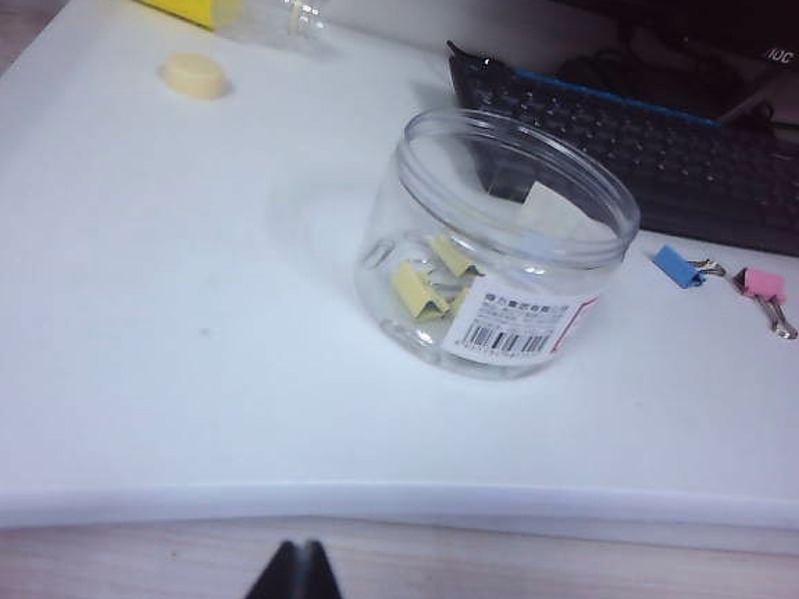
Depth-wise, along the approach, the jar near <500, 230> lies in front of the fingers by 5.4 in.
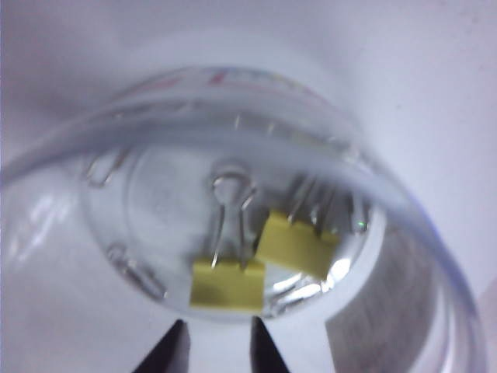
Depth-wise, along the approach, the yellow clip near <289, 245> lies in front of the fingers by 1.0 in.
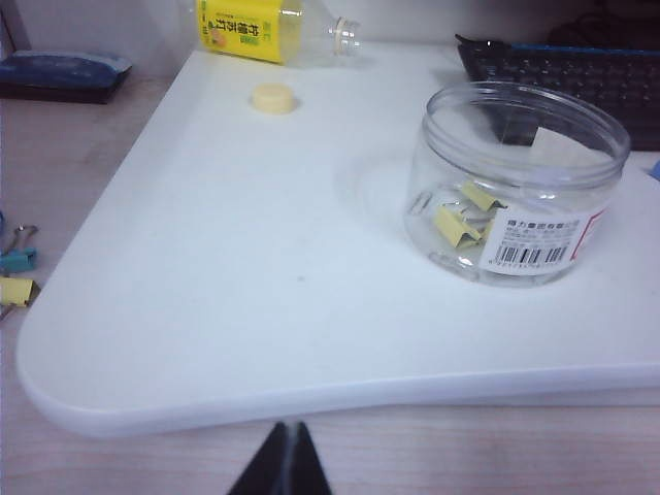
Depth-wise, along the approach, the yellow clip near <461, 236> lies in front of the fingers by 5.6 in.
